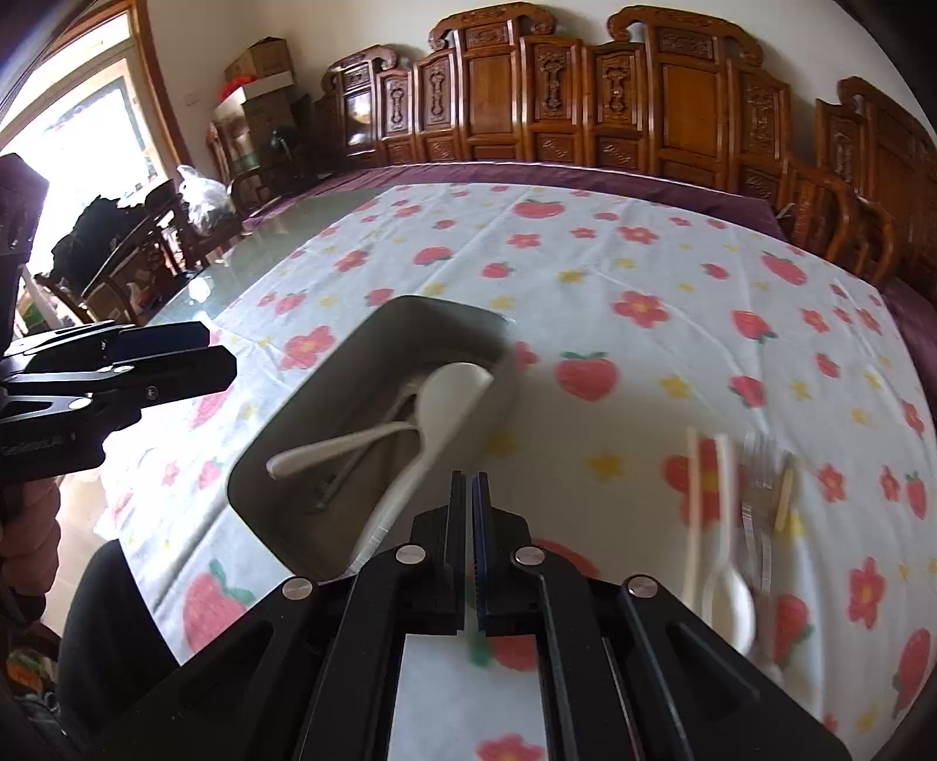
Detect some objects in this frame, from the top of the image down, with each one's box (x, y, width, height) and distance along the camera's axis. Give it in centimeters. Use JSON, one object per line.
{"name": "wooden chair", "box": [228, 147, 86, 74], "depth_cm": 131.5}
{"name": "white plastic bag", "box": [177, 165, 58, 72], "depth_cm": 129.8}
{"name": "gray rectangular tray", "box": [227, 296, 290, 284], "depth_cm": 28.2}
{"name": "white spoon", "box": [266, 362, 225, 117], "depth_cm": 24.4}
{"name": "metal fork", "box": [743, 433, 35, 230], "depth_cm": 17.2}
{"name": "white spoon", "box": [702, 434, 53, 222], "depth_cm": 14.0}

